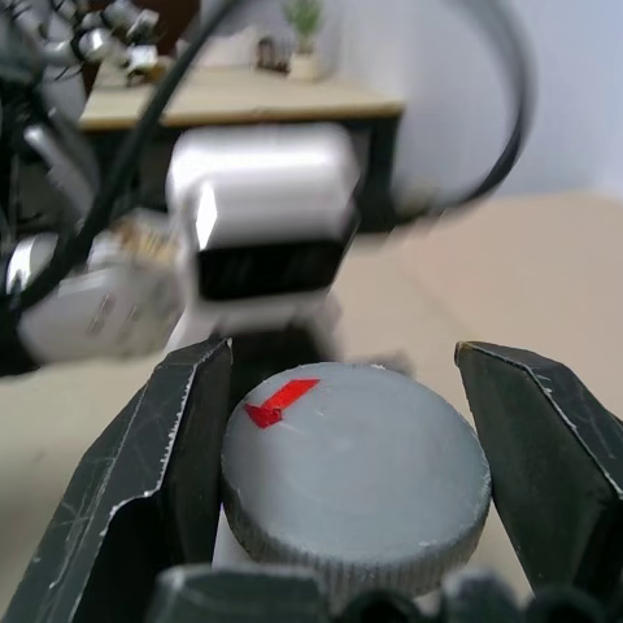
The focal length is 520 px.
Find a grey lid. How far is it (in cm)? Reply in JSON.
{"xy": [366, 487], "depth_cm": 8.1}
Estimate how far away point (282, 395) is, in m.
0.096
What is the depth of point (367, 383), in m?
0.100
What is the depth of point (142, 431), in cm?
6.8
